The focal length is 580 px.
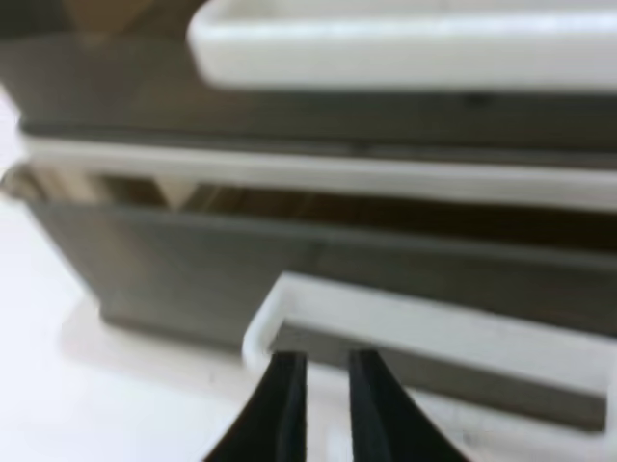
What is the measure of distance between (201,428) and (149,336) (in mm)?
63

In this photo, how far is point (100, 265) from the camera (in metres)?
0.266

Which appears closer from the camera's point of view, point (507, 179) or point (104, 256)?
point (507, 179)

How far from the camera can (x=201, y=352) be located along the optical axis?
269 millimetres

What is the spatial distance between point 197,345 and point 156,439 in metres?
0.047

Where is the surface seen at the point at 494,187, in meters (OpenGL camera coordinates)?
(0.048, 0.012, -0.150)

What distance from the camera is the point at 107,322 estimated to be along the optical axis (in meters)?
0.297

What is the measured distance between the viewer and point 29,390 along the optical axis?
0.274m

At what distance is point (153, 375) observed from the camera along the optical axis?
0.266m

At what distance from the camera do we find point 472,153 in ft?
0.501

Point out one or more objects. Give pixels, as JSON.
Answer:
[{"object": "bottom drawer", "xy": [173, 269]}]

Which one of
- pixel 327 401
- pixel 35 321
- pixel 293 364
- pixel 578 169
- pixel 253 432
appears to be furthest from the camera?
pixel 35 321

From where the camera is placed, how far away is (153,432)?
24.3cm

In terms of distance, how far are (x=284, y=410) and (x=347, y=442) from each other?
0.144 m

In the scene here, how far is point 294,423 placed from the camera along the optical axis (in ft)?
0.276

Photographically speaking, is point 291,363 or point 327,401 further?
point 327,401

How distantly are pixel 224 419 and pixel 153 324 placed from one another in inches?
2.72

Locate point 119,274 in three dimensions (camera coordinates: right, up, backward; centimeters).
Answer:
(-8.6, -1.8, -26.7)
